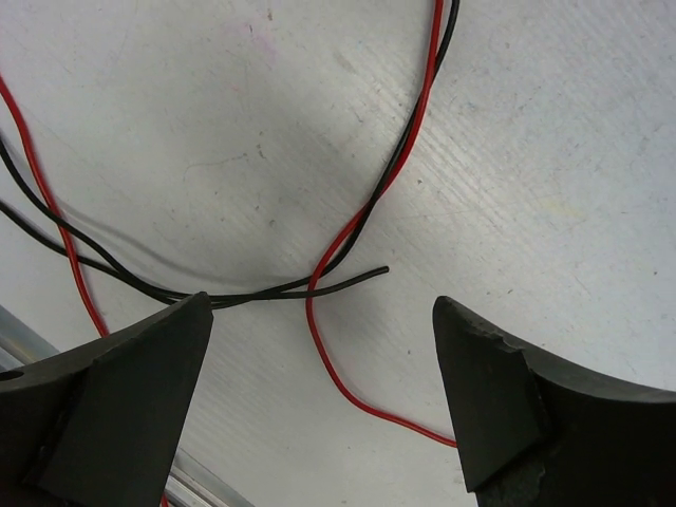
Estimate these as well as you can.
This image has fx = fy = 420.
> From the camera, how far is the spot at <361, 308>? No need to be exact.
roughly 206 mm
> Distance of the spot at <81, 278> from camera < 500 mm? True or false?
true
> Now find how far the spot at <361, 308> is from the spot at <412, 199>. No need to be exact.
roughly 59 mm
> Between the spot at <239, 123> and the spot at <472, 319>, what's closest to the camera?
the spot at <472, 319>
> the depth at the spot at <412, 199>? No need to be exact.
roughly 191 mm
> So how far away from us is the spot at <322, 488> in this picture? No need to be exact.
roughly 235 mm
